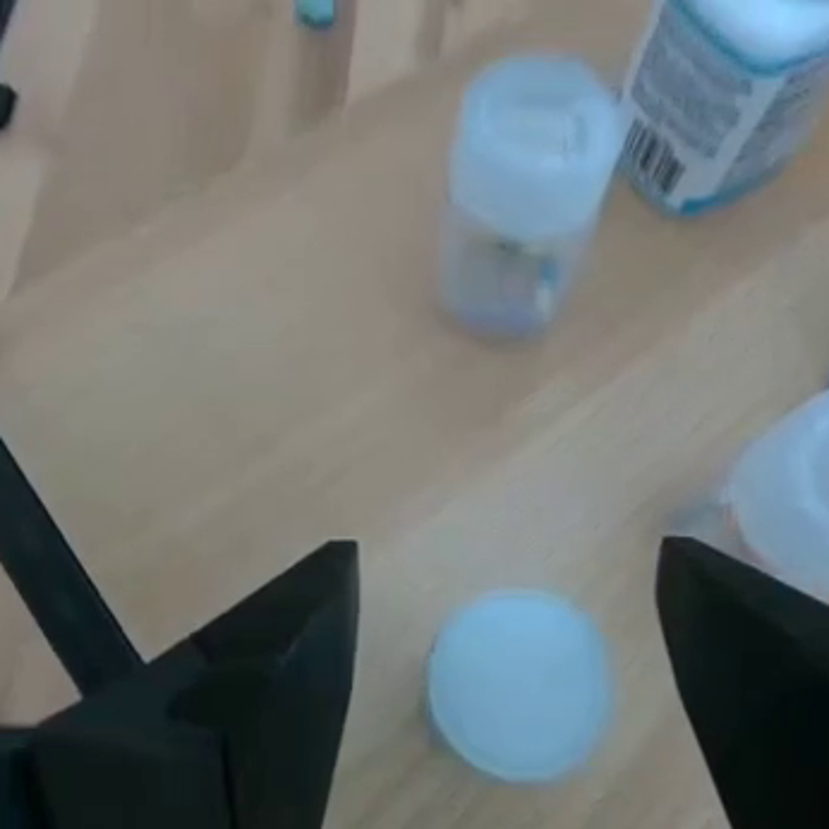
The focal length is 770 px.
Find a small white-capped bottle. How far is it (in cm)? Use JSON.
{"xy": [537, 135], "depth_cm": 13.9}
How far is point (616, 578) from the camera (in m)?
0.170
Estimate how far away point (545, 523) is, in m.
0.174
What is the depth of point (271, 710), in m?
0.067
